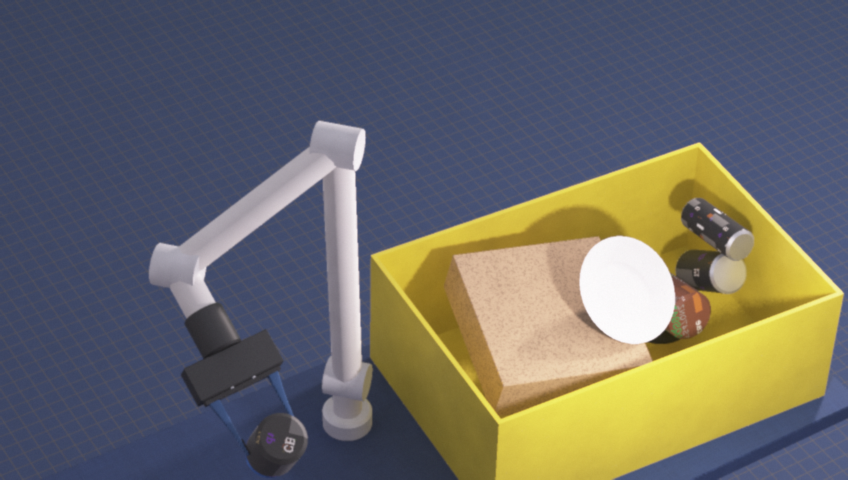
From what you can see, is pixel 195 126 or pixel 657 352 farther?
pixel 195 126

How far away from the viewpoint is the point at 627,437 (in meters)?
3.617

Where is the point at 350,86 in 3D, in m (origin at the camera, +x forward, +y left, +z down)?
(5.546, 0.169, -0.352)

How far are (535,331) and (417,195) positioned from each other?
1650mm

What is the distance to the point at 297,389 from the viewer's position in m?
3.793

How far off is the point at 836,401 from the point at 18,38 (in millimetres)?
2555

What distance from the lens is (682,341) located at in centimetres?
388.7

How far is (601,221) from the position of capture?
391.0cm

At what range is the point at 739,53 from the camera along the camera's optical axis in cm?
566.8

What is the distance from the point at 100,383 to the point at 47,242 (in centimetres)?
44.4

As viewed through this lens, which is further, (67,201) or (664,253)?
(67,201)

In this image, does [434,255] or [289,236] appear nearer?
[434,255]

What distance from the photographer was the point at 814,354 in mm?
3723

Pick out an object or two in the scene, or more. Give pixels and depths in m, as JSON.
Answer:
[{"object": "plate", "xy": [627, 289], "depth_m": 3.695}, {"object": "box", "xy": [533, 324], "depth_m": 3.652}]

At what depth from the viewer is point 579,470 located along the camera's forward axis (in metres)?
3.610

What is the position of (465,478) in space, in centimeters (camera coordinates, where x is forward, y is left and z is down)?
(363.1, -6.2, 35.9)

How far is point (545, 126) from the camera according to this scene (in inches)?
214.67

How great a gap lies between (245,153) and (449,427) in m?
1.851
